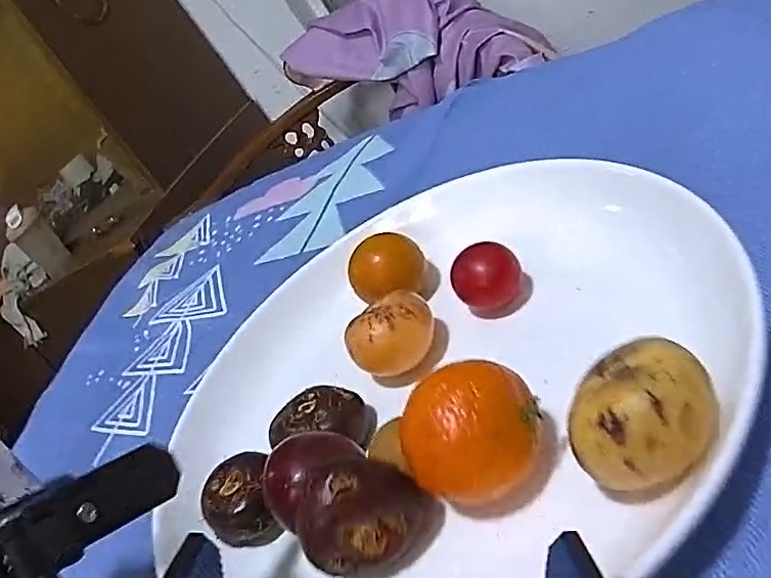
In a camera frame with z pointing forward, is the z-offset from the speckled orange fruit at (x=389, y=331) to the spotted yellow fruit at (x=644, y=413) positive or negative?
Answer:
Negative.
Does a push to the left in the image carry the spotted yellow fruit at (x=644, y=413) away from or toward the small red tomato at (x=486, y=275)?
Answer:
Toward.
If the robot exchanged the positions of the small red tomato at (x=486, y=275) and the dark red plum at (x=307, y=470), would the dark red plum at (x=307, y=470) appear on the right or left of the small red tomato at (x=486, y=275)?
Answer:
Right.
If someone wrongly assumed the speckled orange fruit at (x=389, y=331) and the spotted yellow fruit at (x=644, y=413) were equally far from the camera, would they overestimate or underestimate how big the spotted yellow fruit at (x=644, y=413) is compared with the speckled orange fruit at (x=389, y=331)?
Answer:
Overestimate.
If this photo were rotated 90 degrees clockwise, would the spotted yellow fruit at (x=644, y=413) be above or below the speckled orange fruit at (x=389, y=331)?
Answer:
Below.
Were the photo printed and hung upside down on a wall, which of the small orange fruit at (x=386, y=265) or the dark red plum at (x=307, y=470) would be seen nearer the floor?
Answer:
The small orange fruit.
